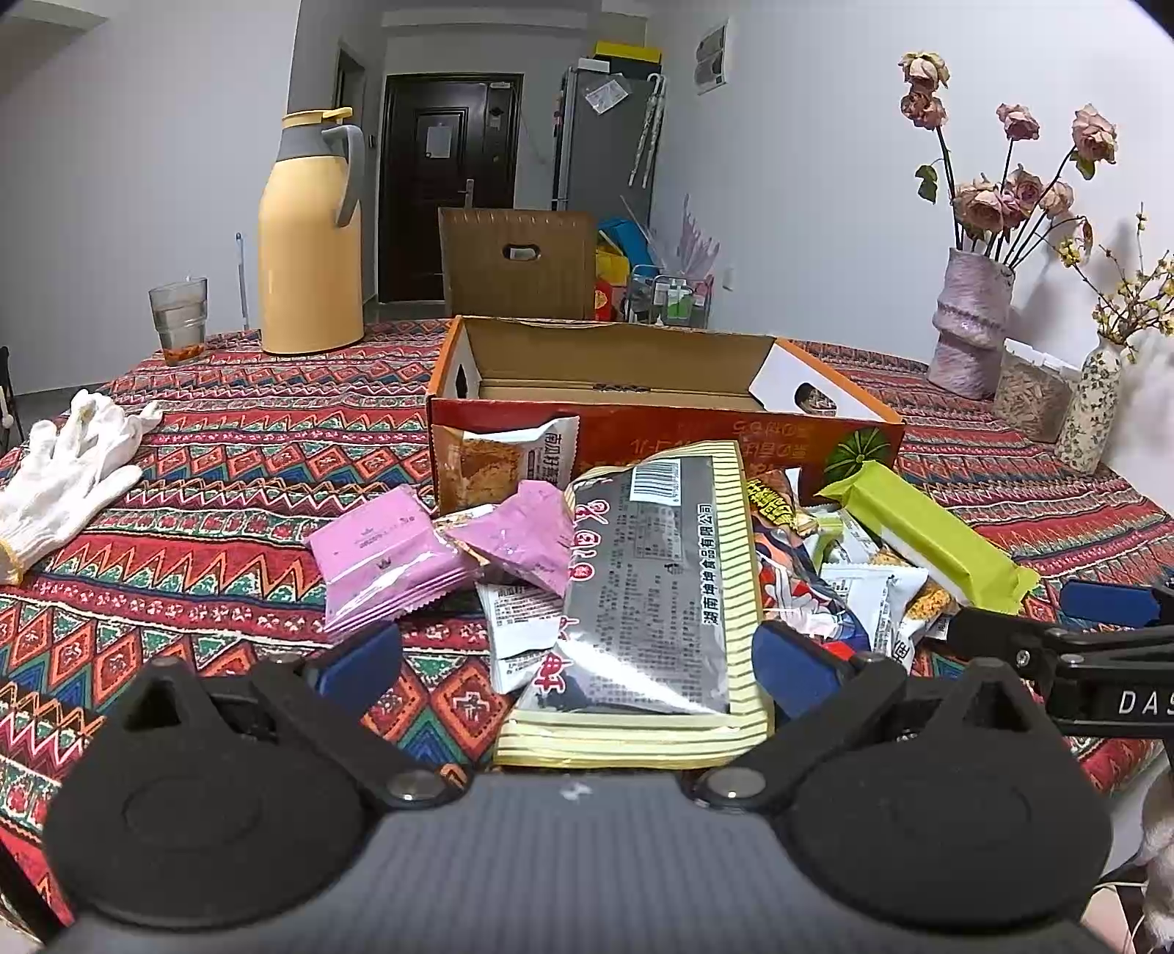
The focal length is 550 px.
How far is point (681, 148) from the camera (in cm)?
235.1
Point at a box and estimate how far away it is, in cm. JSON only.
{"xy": [511, 263], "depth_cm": 121.5}
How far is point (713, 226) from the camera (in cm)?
206.0
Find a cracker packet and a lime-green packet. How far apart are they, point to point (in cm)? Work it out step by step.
Cracker packet: pixel (478, 468), depth ≈ 29.5 cm
Lime-green packet: pixel (923, 531), depth ≈ 27.0 cm
Gap across the image ≈ 25.5 cm
Depth gap = 29.5 − 27.0 = 2.5 cm
Total distance = √(gap across the image² + depth gap²) = √(25.5² + 2.5²) = 25.6 cm
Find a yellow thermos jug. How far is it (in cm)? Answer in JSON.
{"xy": [307, 230], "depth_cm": 53.0}
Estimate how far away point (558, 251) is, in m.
1.25
